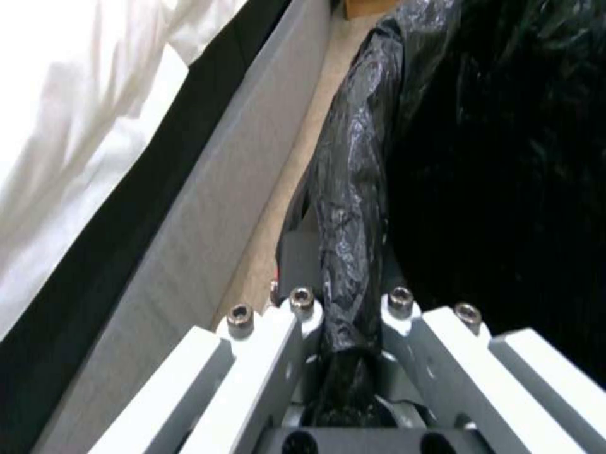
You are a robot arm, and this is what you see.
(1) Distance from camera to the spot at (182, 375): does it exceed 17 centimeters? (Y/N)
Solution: N.
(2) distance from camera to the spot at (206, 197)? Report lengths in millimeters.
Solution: 488 millimeters.
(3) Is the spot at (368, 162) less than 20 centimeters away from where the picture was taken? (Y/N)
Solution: Y.
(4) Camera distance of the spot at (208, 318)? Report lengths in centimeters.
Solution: 52.8 centimeters.
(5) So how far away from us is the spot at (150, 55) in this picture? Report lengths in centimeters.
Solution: 33.4 centimeters.
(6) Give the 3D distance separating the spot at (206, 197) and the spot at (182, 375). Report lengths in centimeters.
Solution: 43.7 centimeters.
